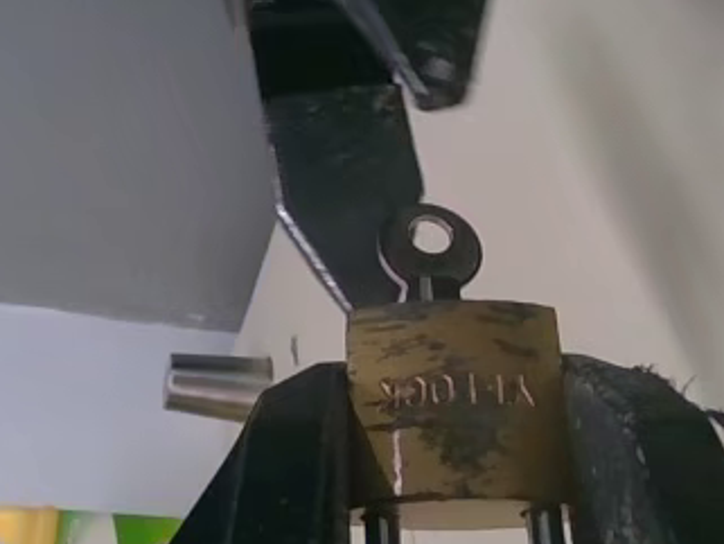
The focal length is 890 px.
[request] Please report the distance between the lens and point (592, 41). Round it.
[reply] About 28 centimetres.
[request] Tell me the distance from the viewpoint to the brass padlock at pixel (454, 400). Round it.
[reply] About 9 centimetres.
[request] how about point (675, 123), is it farther than 33 centimetres from the camera
[reply] No.
[request] is the small key at pixel (431, 249) further away than 20 centimetres from cam
[reply] No.
[request] please estimate depth for point (648, 159)
Round it.
[reply] About 24 centimetres.
[request] How far is point (718, 143) from me, looking through this camera? Round it.
[reply] About 22 centimetres.
[request] Could you check if point (542, 396) is closer to the camera than 20 centimetres?
[reply] Yes.
